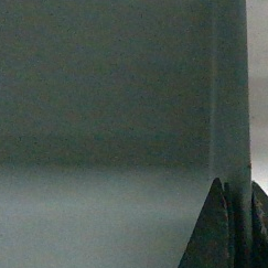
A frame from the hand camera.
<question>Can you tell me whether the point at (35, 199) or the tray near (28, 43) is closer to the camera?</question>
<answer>point at (35, 199)</answer>
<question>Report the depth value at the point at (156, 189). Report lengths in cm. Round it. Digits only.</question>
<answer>11</answer>
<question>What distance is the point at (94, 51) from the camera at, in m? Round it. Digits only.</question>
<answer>0.13</answer>
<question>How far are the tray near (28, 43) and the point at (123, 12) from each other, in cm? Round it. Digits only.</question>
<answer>3</answer>
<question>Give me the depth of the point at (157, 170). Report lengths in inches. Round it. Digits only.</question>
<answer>4</answer>
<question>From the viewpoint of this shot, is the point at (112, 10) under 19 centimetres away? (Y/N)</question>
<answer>Y</answer>
